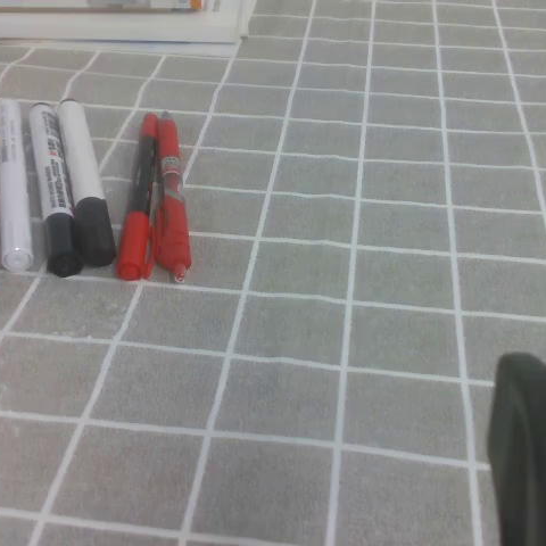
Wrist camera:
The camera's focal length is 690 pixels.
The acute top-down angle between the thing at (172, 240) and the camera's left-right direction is 81 deg.
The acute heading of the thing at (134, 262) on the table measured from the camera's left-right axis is 87 deg.
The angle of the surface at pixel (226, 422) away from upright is 90 deg.
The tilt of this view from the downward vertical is 48 deg.
